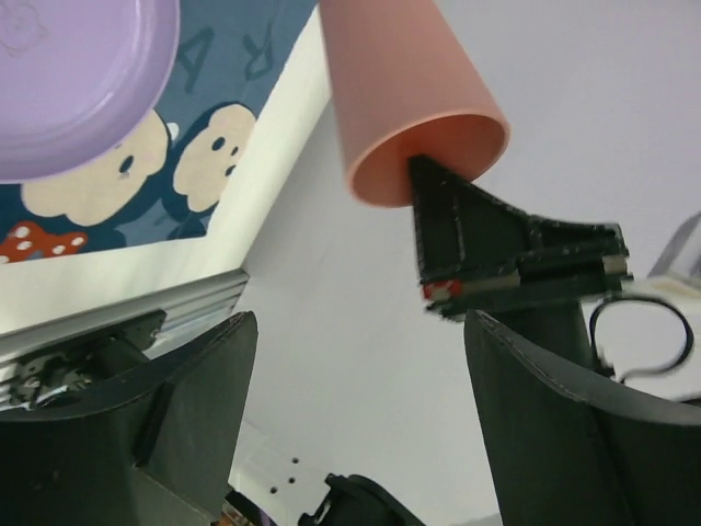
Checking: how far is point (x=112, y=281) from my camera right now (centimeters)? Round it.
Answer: Looks like 48cm.
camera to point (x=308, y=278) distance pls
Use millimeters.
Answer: About 757mm from the camera.
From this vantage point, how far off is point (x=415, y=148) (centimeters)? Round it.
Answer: Maybe 26cm.
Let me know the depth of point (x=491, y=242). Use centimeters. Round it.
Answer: Around 23cm.
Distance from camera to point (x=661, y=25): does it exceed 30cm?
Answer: Yes.
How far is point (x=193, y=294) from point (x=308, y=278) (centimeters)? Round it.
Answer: roughly 19cm
